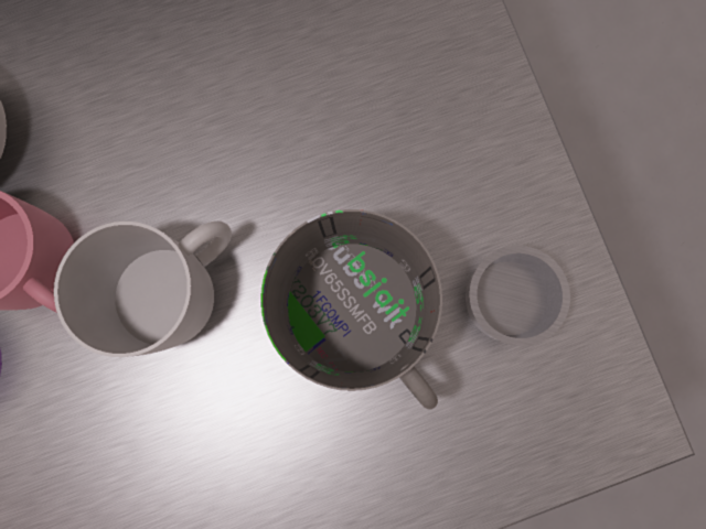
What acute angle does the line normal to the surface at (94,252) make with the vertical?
88°
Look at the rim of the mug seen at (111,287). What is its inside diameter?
7.5 cm
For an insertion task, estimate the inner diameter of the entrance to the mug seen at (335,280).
9.7 cm
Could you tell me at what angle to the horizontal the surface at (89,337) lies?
89°
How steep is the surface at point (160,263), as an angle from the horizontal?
0°
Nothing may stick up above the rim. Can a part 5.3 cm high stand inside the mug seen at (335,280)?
Yes
